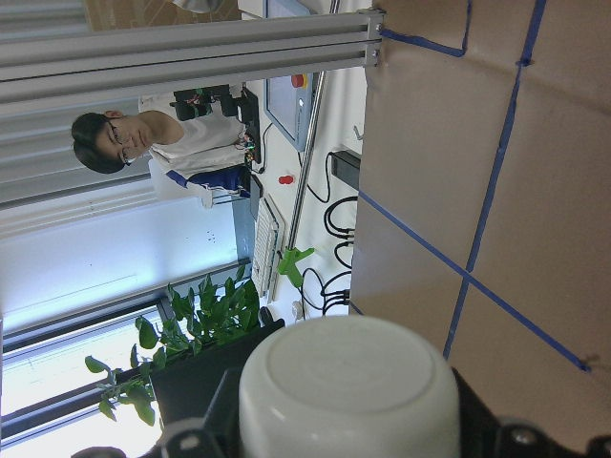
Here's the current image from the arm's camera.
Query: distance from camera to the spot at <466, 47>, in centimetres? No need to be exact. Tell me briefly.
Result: 46 centimetres from the camera.
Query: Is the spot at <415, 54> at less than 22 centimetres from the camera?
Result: No.
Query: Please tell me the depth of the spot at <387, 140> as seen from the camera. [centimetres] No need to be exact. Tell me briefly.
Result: 62 centimetres.
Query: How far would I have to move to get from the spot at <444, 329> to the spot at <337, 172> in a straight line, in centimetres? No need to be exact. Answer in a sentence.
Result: They're about 37 centimetres apart.
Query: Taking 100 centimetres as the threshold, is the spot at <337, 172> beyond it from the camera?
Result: No.
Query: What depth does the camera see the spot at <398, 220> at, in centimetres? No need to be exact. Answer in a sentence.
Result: I'd estimate 65 centimetres.
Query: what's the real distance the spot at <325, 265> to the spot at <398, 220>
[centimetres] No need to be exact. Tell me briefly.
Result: 45 centimetres
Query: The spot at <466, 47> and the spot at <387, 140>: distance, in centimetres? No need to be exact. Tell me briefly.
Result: roughly 18 centimetres
